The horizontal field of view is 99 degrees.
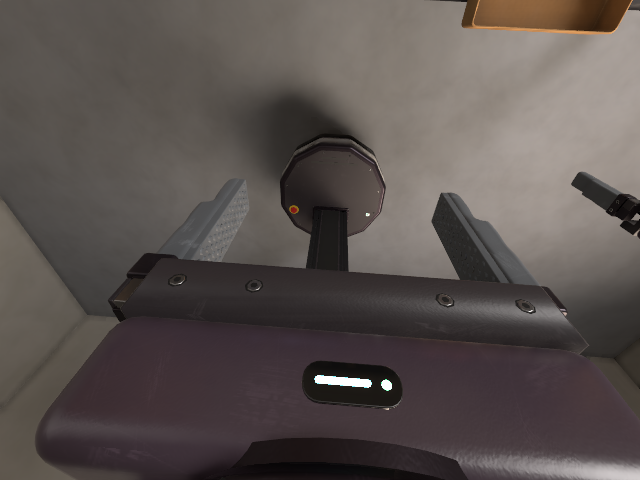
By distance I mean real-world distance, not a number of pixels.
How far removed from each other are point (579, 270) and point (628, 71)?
1.21 meters

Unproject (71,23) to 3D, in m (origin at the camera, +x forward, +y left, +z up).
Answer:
(1.200, 1.094, 0.953)

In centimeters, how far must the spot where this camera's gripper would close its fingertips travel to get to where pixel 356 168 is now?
112.9

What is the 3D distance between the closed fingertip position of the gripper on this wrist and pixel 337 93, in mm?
1320

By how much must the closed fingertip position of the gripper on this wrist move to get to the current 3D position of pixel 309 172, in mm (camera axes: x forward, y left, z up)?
(1102, 61, 290)

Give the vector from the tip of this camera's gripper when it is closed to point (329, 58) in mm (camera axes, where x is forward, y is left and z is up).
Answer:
(1053, -30, 786)

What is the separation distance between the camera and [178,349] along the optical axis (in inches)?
2.22

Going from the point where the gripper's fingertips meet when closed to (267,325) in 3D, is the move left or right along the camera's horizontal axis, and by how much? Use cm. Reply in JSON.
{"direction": "left", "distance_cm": 2.5}

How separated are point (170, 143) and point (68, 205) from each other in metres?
0.93

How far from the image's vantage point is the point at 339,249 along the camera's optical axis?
1108mm

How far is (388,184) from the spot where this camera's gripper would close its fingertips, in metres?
1.47

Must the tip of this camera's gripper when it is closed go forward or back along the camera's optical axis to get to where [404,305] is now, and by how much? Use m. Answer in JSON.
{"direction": "back", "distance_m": 0.092}

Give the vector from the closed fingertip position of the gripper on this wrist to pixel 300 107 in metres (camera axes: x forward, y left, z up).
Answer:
(1.180, 0.108, 0.629)

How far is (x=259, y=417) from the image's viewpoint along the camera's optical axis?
1.85 inches

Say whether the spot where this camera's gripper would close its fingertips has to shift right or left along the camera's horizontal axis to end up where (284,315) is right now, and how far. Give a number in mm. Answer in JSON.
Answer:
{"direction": "left", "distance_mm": 21}

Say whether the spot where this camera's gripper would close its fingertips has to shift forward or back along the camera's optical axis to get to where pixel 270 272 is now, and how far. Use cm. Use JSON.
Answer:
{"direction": "back", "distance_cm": 8.5}

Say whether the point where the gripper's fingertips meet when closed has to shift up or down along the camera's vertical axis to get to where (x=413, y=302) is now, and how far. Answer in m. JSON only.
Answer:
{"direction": "down", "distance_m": 0.039}

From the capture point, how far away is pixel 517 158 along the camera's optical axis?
4.655 feet

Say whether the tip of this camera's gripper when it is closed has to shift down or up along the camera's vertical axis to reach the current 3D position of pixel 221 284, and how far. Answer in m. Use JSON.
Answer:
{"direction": "down", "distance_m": 0.035}

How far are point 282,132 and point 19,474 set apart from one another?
8.192 ft
